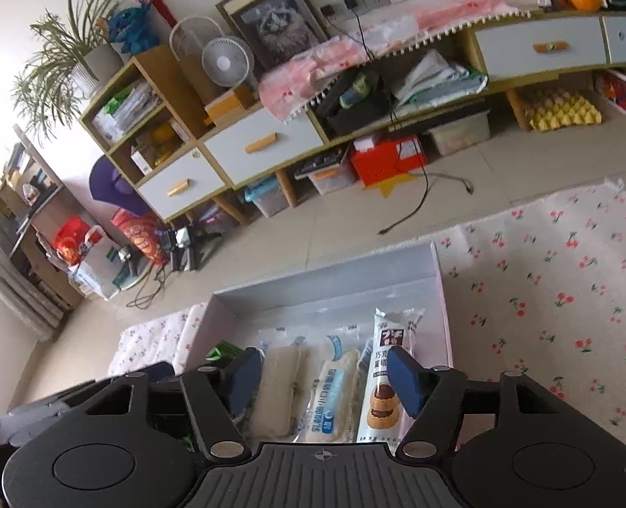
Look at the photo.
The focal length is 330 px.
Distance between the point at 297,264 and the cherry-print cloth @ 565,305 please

811 mm

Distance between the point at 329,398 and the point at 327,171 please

931 mm

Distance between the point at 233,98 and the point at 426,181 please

646 mm

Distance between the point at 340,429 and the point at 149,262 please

1608 mm

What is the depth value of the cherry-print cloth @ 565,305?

Roughly 203 mm.

